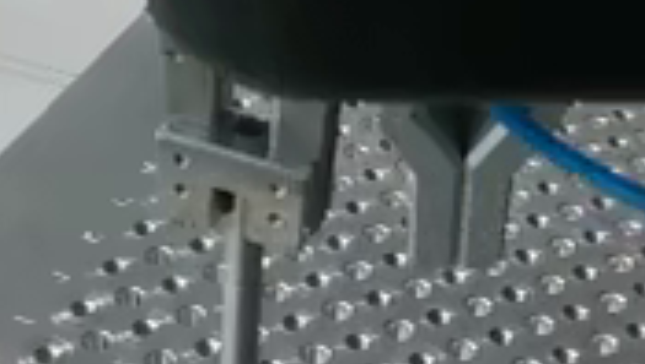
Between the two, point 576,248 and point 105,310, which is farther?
point 576,248

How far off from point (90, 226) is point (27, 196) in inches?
1.03

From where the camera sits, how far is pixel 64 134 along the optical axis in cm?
40.7

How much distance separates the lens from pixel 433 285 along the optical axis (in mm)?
361

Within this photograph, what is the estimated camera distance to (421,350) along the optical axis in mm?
337

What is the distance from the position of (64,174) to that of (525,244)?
0.524 ft

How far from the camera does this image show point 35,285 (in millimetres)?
347

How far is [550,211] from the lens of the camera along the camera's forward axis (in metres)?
0.394

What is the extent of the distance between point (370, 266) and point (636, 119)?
144mm

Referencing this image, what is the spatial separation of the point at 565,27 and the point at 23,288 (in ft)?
0.936

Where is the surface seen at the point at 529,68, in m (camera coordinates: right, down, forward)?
(0.016, -0.009, 0.088)

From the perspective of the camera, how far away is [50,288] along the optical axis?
1.134 ft

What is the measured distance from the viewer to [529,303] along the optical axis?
0.357 m

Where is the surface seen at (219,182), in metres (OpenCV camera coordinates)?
(-0.019, 0.000, 0.208)

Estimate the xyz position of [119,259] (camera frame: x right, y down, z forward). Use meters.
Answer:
(-0.064, 0.025, 0.359)

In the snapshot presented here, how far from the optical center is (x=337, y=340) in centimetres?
33.8

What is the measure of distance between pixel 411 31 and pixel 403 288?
27.6 centimetres

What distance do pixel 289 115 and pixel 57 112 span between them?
23.7cm

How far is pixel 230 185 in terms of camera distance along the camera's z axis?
8.20 inches
